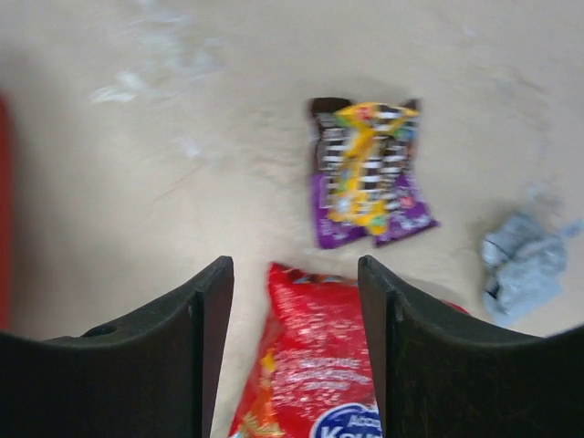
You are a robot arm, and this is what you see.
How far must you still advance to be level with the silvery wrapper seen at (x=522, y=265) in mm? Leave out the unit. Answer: 102
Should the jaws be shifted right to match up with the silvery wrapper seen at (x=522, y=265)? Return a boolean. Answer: True
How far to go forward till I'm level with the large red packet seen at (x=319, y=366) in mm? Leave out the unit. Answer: 12
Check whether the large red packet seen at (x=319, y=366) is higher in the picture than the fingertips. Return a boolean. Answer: False
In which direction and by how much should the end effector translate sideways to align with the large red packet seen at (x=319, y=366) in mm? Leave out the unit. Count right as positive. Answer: 19
